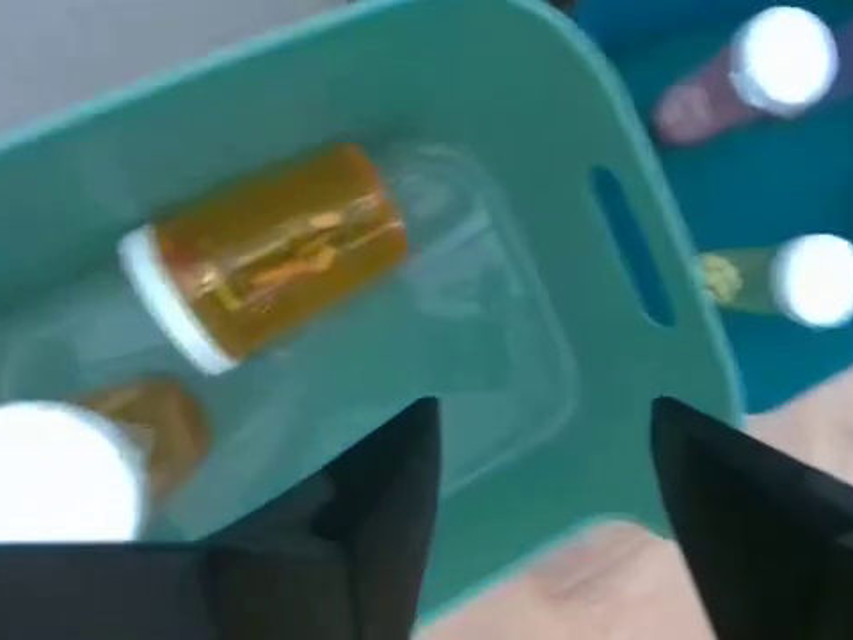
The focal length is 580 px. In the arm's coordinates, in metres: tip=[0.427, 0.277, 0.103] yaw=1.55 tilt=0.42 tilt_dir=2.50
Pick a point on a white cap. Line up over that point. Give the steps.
White cap: at (818, 274)
Spot straight below the gripper: (456, 376)
Gap right in the picture ≈ 0.092 m
Gap up in the picture ≈ 0.033 m
Picture right, in the arm's axes = (cos(yaw), sin(yaw)) = (cos(1.55), sin(1.55)) = (0.021, 1.000)
Picture up, in the arm's axes = (-sin(yaw), cos(yaw)) = (-1.000, 0.021)
Move = gap right × picture right + gap up × picture up = 0.092 × (0.021, 1.000) + 0.033 × (-1.000, 0.021) = (-0.031, 0.093) m
New position = tip + move = (0.427, 0.277) + (-0.031, 0.093) = (0.396, 0.370) m
Length of the move = √((-0.031)² + 0.093²) = 0.098 m
Already lined up (within 0.02 m)? 0.098 ≥ 0.02, so no
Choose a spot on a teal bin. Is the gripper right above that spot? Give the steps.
Teal bin: at (541, 322)
Spot straight below the gripper: (456, 376)
Gap right in the picture ≈ 0.031 m
Gap up in the picture ≈ 0.019 m
Picture right, in the arm's axes = (cos(yaw), sin(yaw)) = (cos(1.55), sin(1.55)) = (0.021, 1.000)
Picture up, in the arm's axes = (-sin(yaw), cos(yaw)) = (-1.000, 0.021)
Move = gap right × picture right + gap up × picture up = 0.031 × (0.021, 1.000) + 0.019 × (-1.000, 0.021) = (-0.018, 0.031) m
New position = tip + move = (0.427, 0.277) + (-0.018, 0.031) = (0.409, 0.308) m
Length of the move = √((-0.018)² + 0.031²) = 0.036 m
Lined up (within 0.02 m)? 0.036 ≥ 0.02, so no
